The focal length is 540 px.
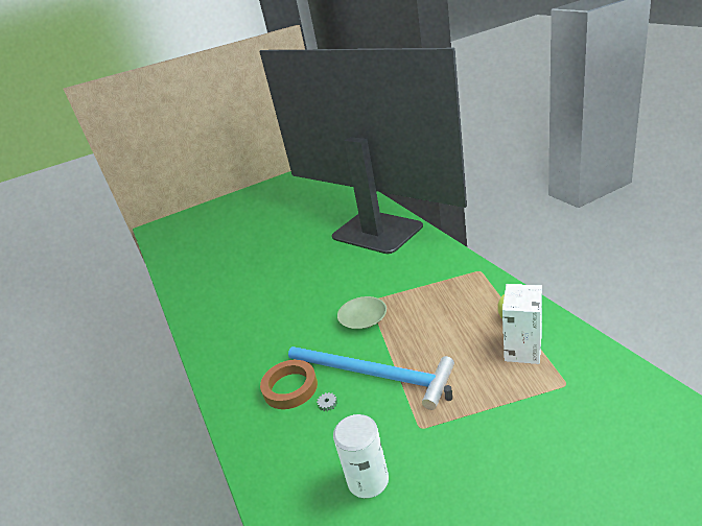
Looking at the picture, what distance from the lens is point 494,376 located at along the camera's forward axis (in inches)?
39.15

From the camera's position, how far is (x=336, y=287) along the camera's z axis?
1328mm

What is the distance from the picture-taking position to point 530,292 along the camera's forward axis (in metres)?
0.98

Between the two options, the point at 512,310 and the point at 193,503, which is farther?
the point at 193,503

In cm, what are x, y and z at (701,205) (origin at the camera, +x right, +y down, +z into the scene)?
(159.4, -26.4, 243.6)

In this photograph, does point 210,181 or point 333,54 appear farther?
point 210,181

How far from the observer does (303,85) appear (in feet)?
4.57

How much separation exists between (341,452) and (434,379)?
10.33 inches

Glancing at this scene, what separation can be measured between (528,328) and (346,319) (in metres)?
0.41

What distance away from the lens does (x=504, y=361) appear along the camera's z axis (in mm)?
1020

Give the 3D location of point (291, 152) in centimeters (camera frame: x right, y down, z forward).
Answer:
(-16.9, -31.7, 156.5)

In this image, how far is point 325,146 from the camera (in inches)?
57.57

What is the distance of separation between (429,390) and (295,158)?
0.86m

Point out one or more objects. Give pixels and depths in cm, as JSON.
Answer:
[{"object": "can", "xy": [361, 455], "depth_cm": 77.9}, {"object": "box", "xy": [522, 323], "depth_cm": 95.6}, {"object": "gear", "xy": [327, 402], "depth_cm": 100.6}]

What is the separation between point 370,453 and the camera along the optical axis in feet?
2.58

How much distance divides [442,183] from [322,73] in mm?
401

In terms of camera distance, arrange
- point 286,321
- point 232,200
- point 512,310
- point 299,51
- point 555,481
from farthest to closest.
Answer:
point 232,200 > point 299,51 > point 286,321 > point 512,310 > point 555,481

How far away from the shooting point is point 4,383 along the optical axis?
2289 mm
